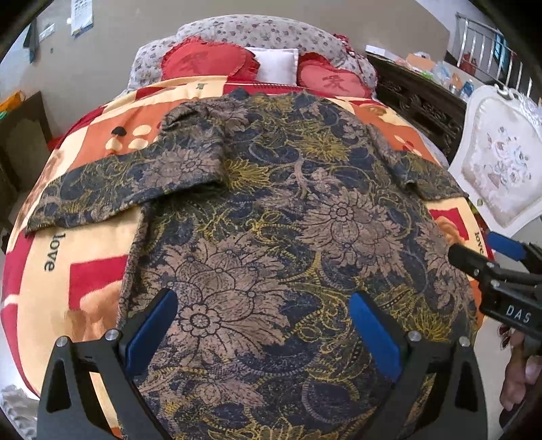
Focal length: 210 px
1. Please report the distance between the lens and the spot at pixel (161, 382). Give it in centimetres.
11.4 centimetres
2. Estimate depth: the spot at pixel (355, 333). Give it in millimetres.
150 millimetres
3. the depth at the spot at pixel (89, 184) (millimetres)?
212 millimetres
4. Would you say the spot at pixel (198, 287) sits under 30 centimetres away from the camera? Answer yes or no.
yes
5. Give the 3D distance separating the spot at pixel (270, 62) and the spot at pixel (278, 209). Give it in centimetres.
81.0 centimetres
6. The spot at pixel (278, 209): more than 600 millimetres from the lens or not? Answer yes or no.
no
